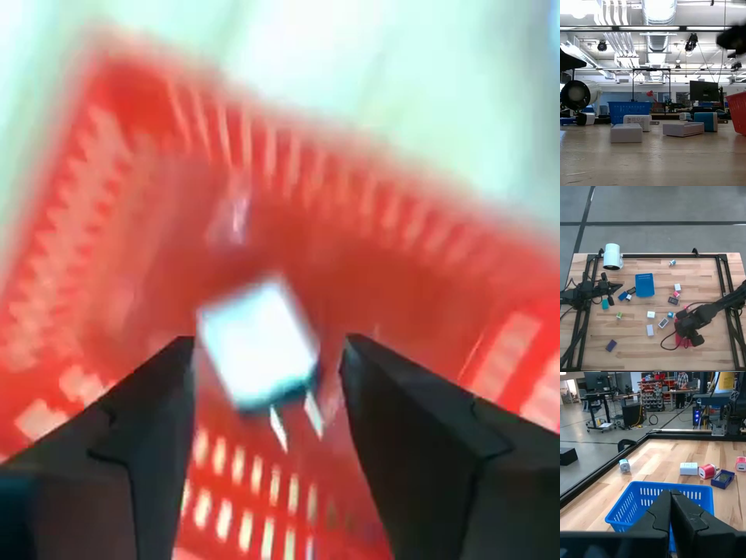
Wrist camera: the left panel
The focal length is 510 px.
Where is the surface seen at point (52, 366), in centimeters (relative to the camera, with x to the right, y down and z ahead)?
(-8.5, 3.2, 18.2)

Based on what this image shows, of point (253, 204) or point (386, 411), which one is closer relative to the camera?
point (386, 411)

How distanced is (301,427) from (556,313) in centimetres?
9.9

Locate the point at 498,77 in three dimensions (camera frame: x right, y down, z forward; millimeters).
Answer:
(75, -70, 180)

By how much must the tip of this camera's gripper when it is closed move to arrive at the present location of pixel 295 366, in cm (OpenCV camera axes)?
(0.5, 1.0, 5.2)

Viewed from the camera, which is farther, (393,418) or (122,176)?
(122,176)

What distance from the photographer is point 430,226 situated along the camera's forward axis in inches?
7.33

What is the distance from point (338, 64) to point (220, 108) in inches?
1.76

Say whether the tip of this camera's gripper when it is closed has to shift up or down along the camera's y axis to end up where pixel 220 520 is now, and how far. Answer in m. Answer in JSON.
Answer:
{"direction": "down", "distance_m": 0.071}

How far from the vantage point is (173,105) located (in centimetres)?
18.3

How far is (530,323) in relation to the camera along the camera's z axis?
18.6cm

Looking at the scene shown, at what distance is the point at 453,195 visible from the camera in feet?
0.610

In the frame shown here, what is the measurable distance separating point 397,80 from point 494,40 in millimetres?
34

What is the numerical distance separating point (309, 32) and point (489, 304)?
0.116 metres

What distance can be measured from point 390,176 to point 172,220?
3.16 inches

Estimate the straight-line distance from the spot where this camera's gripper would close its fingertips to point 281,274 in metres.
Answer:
0.077

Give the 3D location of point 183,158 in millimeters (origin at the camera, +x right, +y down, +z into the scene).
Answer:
(-36, -45, 183)

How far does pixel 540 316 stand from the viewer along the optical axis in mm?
186

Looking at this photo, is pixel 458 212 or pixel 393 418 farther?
pixel 458 212

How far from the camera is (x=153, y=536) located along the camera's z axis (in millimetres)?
69

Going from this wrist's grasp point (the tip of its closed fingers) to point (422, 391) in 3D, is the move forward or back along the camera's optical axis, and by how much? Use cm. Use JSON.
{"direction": "back", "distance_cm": 3.0}

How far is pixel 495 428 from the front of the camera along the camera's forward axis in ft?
0.224

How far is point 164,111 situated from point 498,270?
0.133 meters

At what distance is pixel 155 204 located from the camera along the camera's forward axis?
0.601ft

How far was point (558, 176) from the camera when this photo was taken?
0.604 ft
